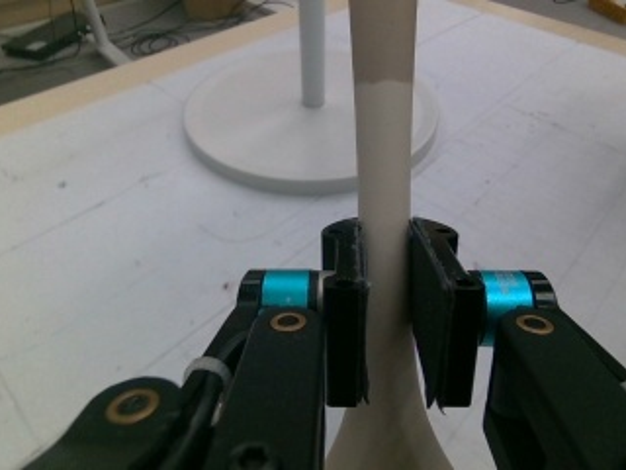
the spatula at [384, 196] z distance from camera: 3.4 inches.
the surface at [165, 188] → the surface at [556, 253] length: 10.2 inches.
depth reading for the surface at [578, 149]: 12.6 inches.
measured distance the spatula at [384, 196] to the surface at [153, 51]: 84.6 inches.
distance from camera to the surface at [556, 253]: 9.8 inches.
